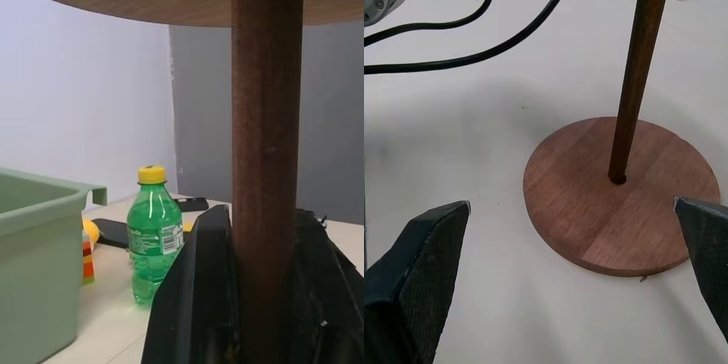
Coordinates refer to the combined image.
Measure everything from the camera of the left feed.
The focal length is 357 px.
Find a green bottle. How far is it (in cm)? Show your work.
Location: (155, 234)
Edges: (129, 237), (182, 233)
Size in pixels = √((182 − 129)² + (237 − 233)²) = 53 px
Actual size ≈ 5.7 cm
Distance from the camera = focal length × actual size / size in pixels = 357 × 5.7 / 53 = 38.4 cm
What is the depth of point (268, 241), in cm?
6.6
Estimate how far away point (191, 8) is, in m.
0.105
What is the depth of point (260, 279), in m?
0.067
